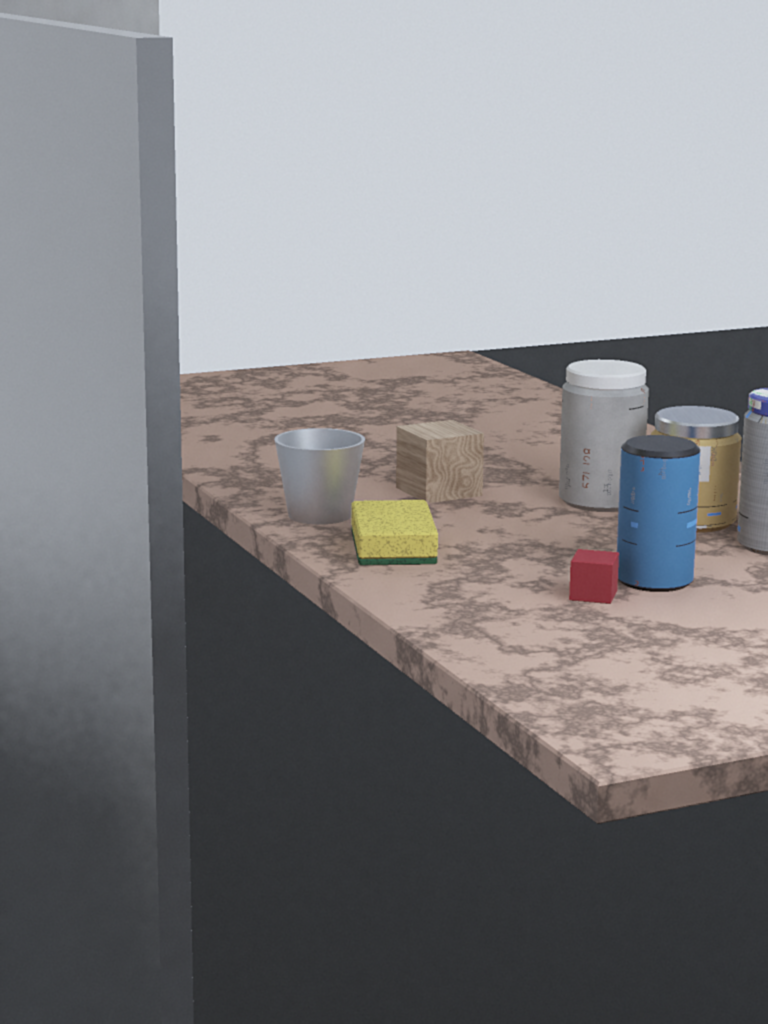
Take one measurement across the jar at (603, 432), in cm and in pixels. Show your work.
Physical span: about 14.6 cm
Endpoints: (601, 511), (606, 360)
Span in the image = sqrt((606 - 601)^2 + (511 - 360)^2) = 151 px
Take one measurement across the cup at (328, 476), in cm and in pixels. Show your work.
Physical span: about 7.1 cm
Endpoints: (281, 476), (357, 476)
Span in the image = 357 - 281 = 76 px
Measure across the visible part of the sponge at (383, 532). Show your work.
Physical span: about 7.5 cm
Endpoints: (352, 533), (437, 532)
Span in the image = sqrt((437 - 352)^2 + (533 - 532)^2) = 85 px
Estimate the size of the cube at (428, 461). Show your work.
Physical span: about 8.7 cm
Endpoints: (396, 461), (482, 461)
Span in the image = 482 - 396 = 86 px
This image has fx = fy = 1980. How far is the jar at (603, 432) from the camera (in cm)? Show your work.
Distance = focal length * physical span / span in the image = 1980 * 14.6 / 151 = 191.4 cm
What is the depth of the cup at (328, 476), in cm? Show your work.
Distance = focal length * physical span / span in the image = 1980 * 7.1 / 76 = 185.0 cm
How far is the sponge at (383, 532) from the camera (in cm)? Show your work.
Distance = focal length * physical span / span in the image = 1980 * 7.5 / 85 = 174.7 cm
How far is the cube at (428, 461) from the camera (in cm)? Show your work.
Distance = focal length * physical span / span in the image = 1980 * 8.7 / 86 = 200.3 cm
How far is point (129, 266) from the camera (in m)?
1.079
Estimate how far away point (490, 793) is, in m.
3.255
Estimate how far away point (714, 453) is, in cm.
181.0
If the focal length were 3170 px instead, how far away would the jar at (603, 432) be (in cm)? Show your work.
Distance = focal length * physical span / span in the image = 3170 * 14.6 / 151 = 306.5 cm
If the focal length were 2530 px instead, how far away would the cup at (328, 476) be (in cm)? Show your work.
Distance = focal length * physical span / span in the image = 2530 * 7.1 / 76 = 236.4 cm
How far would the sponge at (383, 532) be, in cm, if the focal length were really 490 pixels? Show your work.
Distance = focal length * physical span / span in the image = 490 * 7.5 / 85 = 43.2 cm
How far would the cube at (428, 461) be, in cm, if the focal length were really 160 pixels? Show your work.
Distance = focal length * physical span / span in the image = 160 * 8.7 / 86 = 16.2 cm
